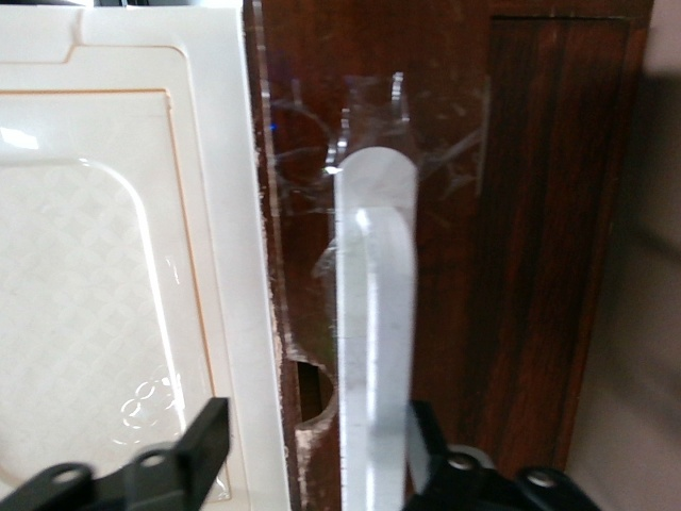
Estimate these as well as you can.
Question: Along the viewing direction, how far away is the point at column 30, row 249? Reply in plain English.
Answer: The range from the camera to the point at column 30, row 249 is 224 millimetres.

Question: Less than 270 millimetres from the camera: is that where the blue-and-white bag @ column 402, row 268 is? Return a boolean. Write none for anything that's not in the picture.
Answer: none

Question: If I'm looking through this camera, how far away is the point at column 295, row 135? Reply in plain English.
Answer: The point at column 295, row 135 has a depth from the camera of 145 millimetres.

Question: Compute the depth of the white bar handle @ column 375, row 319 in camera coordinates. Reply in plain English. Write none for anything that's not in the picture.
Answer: The white bar handle @ column 375, row 319 lies at roughly 134 millimetres from the camera.

